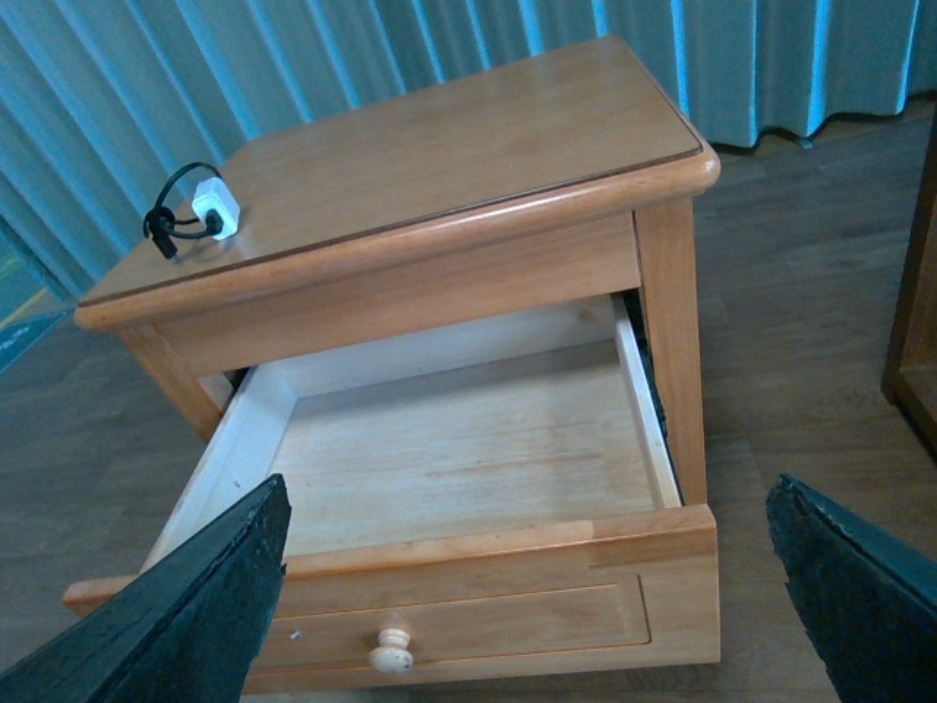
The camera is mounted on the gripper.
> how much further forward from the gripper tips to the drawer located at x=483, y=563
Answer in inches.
4.9 inches
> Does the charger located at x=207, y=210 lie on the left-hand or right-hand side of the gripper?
Left
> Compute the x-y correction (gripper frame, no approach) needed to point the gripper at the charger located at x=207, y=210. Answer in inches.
Left: 8.4 inches, then down: 2.2 inches
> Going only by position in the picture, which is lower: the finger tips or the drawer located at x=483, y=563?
The drawer located at x=483, y=563
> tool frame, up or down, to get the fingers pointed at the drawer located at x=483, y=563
Down
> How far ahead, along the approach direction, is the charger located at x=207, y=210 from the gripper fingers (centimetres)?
37.2 centimetres
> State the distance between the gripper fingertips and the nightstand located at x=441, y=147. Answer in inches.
17.4 inches
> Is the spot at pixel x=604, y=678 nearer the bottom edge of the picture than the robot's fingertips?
Yes
